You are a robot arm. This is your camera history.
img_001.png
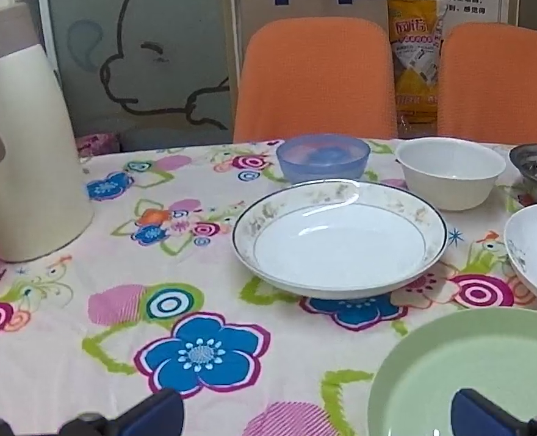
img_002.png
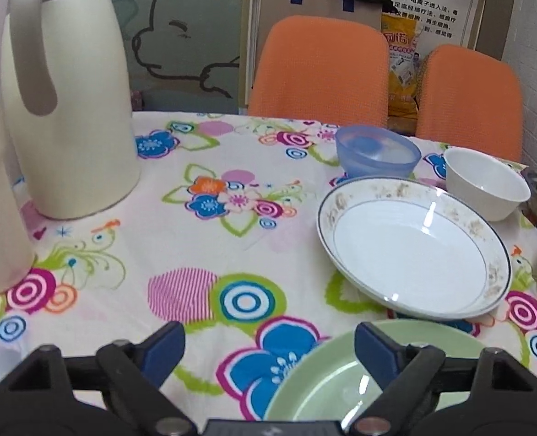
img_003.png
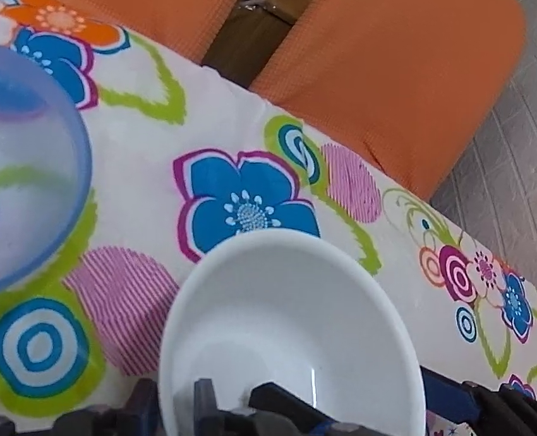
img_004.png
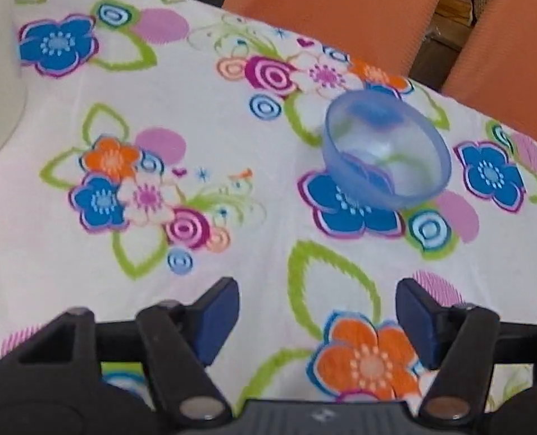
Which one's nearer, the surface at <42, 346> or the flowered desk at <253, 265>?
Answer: the surface at <42, 346>
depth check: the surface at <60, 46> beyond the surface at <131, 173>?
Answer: yes
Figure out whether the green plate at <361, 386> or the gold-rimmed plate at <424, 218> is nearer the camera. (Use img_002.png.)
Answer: the green plate
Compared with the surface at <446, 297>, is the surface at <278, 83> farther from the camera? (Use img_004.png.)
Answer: yes
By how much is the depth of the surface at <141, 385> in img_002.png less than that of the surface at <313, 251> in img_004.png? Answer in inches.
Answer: 7.9 in
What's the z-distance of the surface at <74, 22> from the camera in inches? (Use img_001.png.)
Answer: 60.3 in
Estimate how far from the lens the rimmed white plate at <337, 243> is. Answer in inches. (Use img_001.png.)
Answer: 15.6 in
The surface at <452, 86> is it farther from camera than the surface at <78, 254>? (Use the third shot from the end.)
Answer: yes
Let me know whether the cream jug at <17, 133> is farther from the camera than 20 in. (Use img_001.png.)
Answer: no
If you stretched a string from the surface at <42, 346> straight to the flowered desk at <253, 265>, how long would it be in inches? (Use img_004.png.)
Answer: 7.1 in
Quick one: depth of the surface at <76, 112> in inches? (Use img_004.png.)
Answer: 10.9 in
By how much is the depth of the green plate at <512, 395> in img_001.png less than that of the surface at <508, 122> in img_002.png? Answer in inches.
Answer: 23.6 in
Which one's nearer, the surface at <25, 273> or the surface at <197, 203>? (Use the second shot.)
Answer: the surface at <25, 273>
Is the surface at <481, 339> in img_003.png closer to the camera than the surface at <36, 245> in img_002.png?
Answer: no
